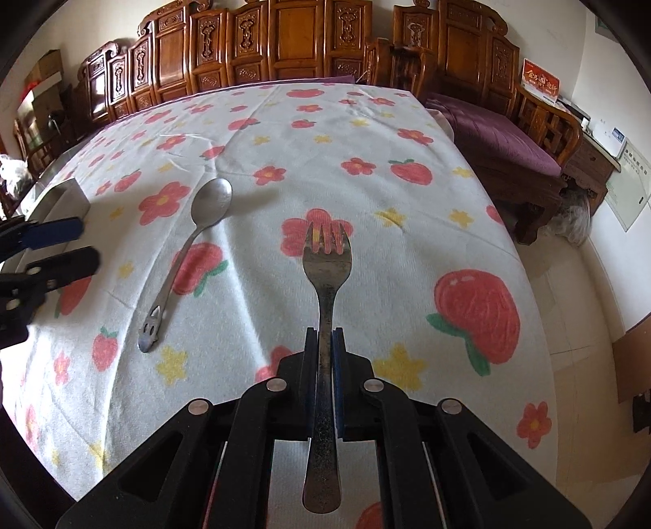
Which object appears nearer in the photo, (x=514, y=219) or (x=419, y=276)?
(x=419, y=276)

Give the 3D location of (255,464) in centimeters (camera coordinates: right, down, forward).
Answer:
(-1.7, 4.7, 4.7)

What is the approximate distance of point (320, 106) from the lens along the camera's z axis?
1.210 feet

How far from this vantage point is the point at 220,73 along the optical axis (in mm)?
884

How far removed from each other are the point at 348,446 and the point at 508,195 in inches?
37.75

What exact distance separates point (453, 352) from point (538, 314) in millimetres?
99

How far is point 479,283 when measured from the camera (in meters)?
0.168

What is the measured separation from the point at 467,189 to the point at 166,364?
12.73 inches

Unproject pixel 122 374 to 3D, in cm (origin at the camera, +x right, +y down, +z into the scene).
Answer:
(-14.3, 7.1, 12.4)

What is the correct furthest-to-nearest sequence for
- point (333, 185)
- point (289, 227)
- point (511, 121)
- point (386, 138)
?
point (511, 121)
point (386, 138)
point (333, 185)
point (289, 227)

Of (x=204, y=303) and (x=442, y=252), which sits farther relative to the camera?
(x=442, y=252)

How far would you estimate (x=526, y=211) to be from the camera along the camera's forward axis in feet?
2.571

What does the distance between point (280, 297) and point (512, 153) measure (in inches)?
33.48

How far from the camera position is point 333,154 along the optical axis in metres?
0.263

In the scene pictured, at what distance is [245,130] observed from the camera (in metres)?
0.311

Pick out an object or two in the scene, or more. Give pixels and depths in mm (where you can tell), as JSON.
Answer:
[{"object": "metal fork", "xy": [327, 261], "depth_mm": 135}, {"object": "floor", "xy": [577, 317]}]

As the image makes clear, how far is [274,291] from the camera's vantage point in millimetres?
165

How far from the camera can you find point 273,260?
0.179m
